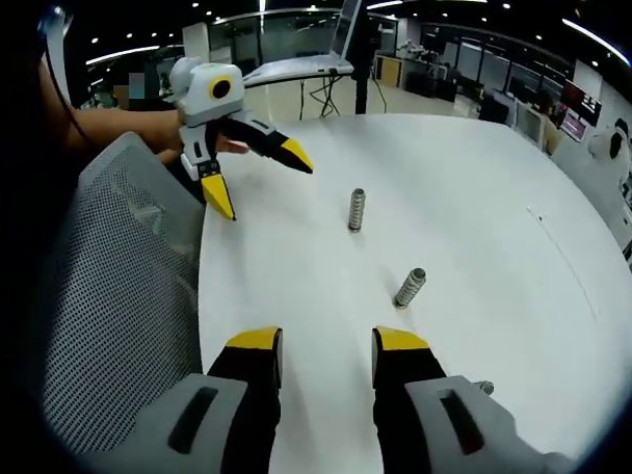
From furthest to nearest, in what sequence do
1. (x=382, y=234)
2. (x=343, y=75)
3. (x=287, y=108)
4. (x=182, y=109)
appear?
(x=287, y=108) > (x=343, y=75) > (x=382, y=234) > (x=182, y=109)

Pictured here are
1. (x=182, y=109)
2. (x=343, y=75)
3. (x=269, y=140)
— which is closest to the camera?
(x=182, y=109)

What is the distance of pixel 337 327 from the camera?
192 millimetres

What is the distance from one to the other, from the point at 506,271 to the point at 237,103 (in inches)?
15.70

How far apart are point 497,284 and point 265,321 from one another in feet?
0.906

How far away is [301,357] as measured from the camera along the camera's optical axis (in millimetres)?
175

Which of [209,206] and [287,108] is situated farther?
[287,108]

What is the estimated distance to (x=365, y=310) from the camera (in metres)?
0.202

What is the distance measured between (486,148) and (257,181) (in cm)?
62.2

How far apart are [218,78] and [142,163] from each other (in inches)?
6.06

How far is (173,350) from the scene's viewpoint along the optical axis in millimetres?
173

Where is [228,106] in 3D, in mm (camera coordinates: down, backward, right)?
(-146, -201, -99)

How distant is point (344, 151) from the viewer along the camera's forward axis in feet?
1.343

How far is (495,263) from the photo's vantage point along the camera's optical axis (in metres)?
0.221

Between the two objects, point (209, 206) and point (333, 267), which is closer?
point (333, 267)

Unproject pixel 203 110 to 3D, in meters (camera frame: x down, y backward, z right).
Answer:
(-0.132, -0.181, -0.119)

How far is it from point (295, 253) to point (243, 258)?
63 millimetres

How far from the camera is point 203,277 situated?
23.7 cm

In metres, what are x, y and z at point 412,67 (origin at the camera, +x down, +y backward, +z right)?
(-3.712, -3.393, 2.087)

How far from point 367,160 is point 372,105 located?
313.2cm

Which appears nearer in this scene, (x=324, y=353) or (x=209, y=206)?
(x=324, y=353)

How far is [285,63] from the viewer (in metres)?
0.493

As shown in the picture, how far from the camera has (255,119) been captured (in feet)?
0.802
